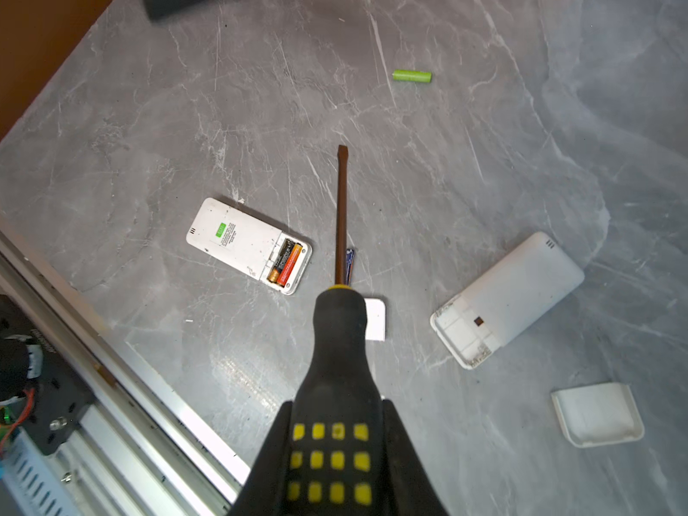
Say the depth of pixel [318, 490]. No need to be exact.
about 61 millimeters
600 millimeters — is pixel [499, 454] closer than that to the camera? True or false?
true
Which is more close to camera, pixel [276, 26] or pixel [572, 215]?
pixel [572, 215]
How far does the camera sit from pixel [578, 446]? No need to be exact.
about 245 millimeters
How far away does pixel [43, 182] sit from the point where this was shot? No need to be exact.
about 390 millimeters
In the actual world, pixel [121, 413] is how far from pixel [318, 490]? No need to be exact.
about 363 millimeters
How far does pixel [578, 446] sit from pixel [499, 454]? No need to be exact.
about 62 millimeters
